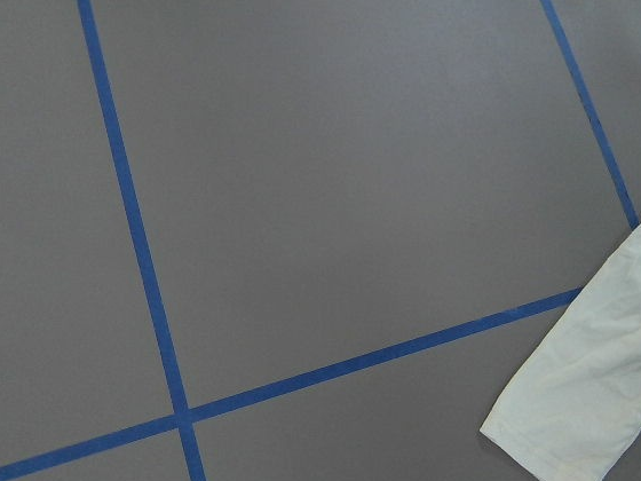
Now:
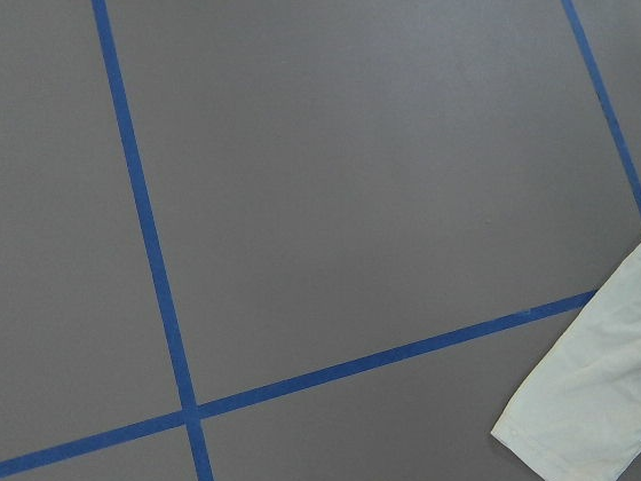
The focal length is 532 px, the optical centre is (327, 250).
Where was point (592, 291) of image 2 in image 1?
[577, 288]
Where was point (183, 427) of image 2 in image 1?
[176, 431]
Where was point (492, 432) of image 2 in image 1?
[481, 429]
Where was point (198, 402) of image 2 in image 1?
[190, 406]
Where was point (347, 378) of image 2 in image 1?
[337, 379]
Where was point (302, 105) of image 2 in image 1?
[288, 112]
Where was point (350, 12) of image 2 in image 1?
[334, 19]
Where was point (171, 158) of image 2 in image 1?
[159, 167]
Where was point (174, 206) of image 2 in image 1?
[163, 214]
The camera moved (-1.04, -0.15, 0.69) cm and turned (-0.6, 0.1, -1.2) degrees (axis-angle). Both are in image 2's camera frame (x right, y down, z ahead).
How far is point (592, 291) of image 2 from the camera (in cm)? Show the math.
Same point in image 1: (577, 288)
Lens distortion: small
With the camera's turn undone = (577, 288) rotated by (0.6, -0.1, 1.2) degrees = (575, 288)
Shift in x = 575 − 592 = -17 px
Pixels from centre = 575 − 327 = 248 px
Depth = (focal length × move right − pixels from centre × move ahead) / shift = (532 × (-1.04) − 248 × 0.69) / (-17) = (-553.28 − 171.12) / (-17) = -724.4 / (-17) = 42.6 cm
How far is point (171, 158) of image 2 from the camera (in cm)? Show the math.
Same point in image 1: (159, 167)
Lens distortion: small
With the camera's turn undone = (159, 167) rotated by (0.6, -0.1, 1.2) degrees = (160, 158)
Shift in x = 160 − 171 = -11 px
Pixels from centre = 160 − 327 = -167 px
Depth = (focal length × move right − pixels from centre × move ahead) / shift = (532 × (-1.04) − (-167) × 0.69) / (-11) = (-553.28 − (-115.23)) / (-11) = -438.05 / (-11) = 39.8 cm
